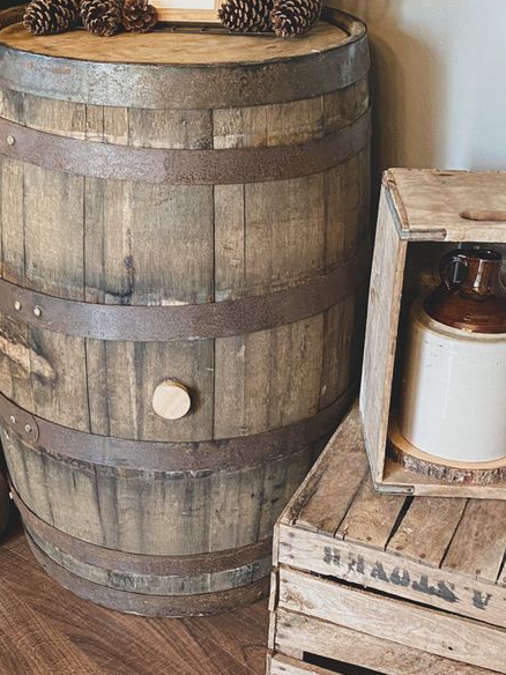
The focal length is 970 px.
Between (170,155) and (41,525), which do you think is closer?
(170,155)

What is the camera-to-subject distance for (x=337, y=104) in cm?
136

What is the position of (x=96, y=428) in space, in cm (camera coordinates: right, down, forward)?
(-23, 13, 143)

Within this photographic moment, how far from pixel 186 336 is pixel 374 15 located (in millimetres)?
651

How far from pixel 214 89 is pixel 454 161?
1.61ft

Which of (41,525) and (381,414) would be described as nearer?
(381,414)

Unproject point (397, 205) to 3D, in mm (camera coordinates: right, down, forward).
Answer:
(191, -174, 1290)

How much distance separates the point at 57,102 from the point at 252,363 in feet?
1.46

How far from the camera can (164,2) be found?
1.49m

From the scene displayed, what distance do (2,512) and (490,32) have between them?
44.6 inches

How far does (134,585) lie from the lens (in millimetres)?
1571

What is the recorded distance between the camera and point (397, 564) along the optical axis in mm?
1282

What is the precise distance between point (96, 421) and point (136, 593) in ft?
1.10

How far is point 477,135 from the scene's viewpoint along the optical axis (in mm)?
1528

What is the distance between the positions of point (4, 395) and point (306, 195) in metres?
0.58

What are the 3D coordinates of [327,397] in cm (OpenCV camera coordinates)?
(12, 9, 153)

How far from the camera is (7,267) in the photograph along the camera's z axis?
55.4 inches

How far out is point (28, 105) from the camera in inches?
51.3

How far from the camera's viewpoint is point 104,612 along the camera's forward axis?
63.0 inches

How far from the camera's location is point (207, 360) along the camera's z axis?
4.49ft
